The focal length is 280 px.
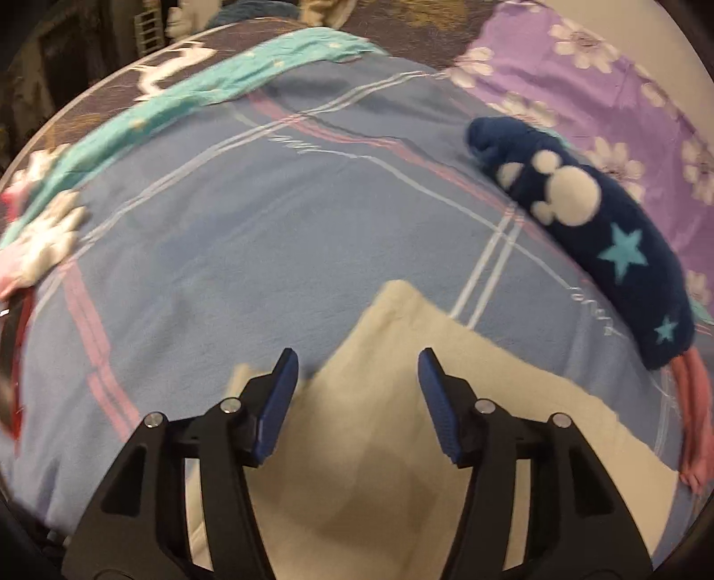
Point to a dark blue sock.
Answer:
(594, 237)

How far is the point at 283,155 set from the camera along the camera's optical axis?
270mm

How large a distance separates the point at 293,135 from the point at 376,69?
0.854 ft

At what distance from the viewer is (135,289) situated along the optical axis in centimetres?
15.8

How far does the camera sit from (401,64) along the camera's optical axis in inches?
17.03

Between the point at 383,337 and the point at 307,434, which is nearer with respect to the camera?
the point at 307,434

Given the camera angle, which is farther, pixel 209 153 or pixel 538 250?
pixel 209 153

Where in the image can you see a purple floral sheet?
(603, 89)

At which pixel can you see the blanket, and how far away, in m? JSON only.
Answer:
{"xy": [250, 232], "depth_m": 0.186}

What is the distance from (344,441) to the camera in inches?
4.36

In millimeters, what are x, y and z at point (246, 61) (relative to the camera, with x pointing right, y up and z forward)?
(-201, 403, 348)

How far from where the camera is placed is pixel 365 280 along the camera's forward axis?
0.553 feet

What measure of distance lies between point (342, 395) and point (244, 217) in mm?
154

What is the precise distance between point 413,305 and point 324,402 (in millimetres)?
73

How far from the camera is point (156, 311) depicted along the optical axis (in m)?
0.143

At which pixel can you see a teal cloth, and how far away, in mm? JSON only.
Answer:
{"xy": [188, 103], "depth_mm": 278}

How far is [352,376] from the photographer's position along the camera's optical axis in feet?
0.420

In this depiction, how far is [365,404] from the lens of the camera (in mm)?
122

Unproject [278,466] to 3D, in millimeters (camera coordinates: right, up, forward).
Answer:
(-35, -82, 99)

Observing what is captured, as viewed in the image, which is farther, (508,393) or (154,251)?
(154,251)

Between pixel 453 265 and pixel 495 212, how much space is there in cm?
9.2
